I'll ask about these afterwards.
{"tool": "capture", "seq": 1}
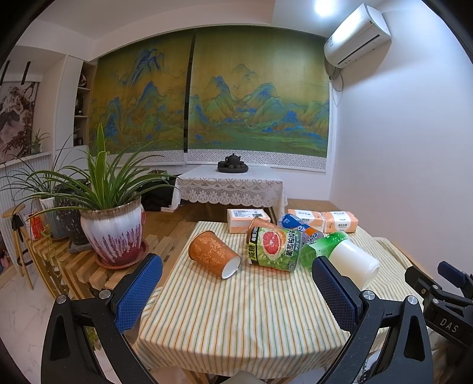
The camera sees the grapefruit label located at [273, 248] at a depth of 32.7 cm.
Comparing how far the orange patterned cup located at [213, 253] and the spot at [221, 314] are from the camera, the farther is the orange patterned cup located at [213, 253].
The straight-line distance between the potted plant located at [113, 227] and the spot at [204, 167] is 132.3 cm.
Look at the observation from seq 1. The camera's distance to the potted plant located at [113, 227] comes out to 29.4 cm.
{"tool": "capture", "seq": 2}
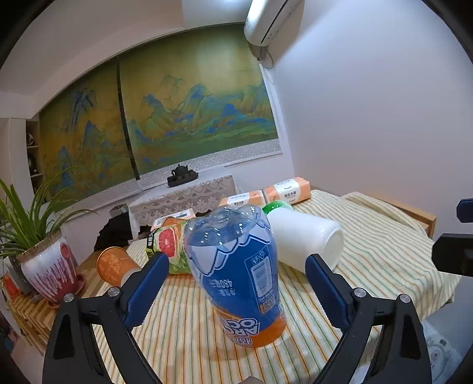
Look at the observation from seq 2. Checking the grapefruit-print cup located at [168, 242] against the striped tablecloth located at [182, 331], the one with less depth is the striped tablecloth.
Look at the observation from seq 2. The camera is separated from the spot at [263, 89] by 162.1 cm.
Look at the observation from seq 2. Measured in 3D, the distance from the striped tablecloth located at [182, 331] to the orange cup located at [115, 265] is 14.7 cm.
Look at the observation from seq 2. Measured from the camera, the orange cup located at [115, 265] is 22.2 cm away.
